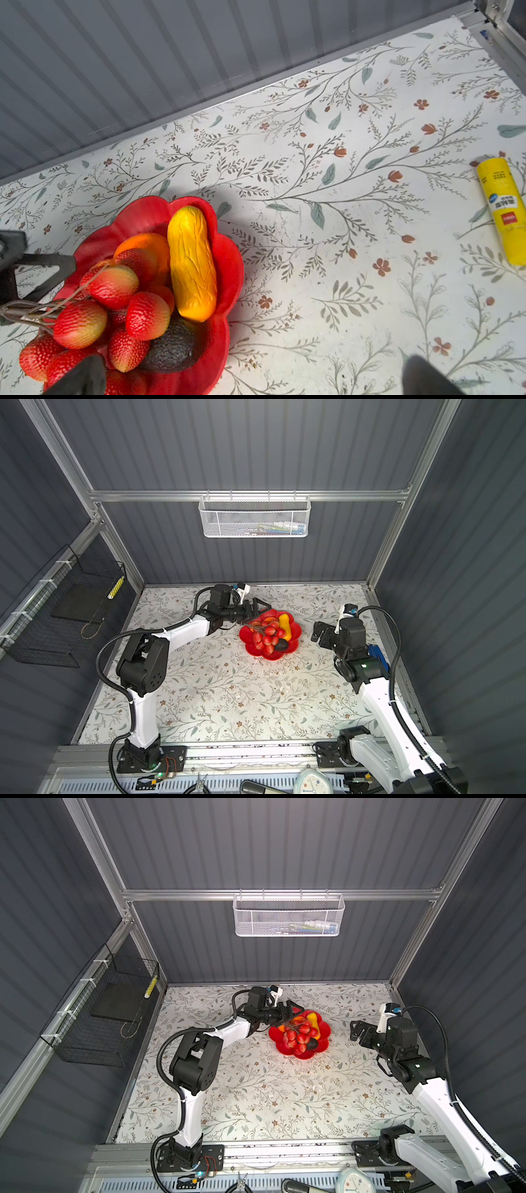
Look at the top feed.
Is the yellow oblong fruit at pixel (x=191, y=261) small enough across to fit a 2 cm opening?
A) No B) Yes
A
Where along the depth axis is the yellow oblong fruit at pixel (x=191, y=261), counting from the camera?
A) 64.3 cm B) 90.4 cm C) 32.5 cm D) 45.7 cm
C
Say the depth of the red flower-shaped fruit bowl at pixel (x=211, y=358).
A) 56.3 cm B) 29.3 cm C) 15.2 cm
B
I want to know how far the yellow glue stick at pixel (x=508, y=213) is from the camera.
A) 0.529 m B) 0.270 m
B
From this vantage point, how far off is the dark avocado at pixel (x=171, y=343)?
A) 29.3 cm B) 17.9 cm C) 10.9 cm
A
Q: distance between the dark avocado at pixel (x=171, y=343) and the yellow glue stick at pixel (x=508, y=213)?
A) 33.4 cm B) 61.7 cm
A
